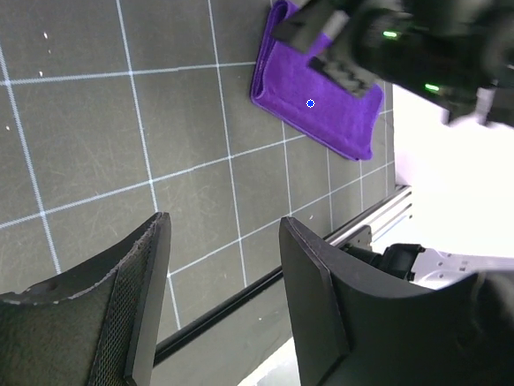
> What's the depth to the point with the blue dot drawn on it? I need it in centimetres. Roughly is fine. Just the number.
50
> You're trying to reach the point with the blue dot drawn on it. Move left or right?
right
